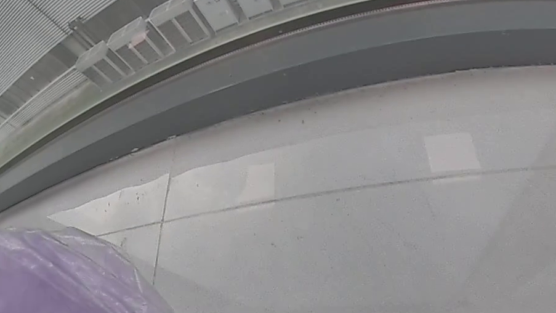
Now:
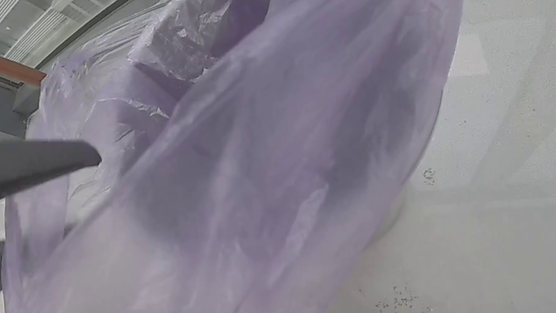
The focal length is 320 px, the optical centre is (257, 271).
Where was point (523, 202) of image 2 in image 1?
out of view
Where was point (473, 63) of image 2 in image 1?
out of view
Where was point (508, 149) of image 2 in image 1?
out of view
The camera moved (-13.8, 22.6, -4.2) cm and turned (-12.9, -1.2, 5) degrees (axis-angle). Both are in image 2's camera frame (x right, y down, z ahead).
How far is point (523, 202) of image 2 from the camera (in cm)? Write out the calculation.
In image 1: out of view, so can't triangulate
Estimated depth ~ 28.4 cm
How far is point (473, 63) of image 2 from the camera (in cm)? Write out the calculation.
In image 1: out of view, so can't triangulate
Estimated depth ~ 30.3 cm
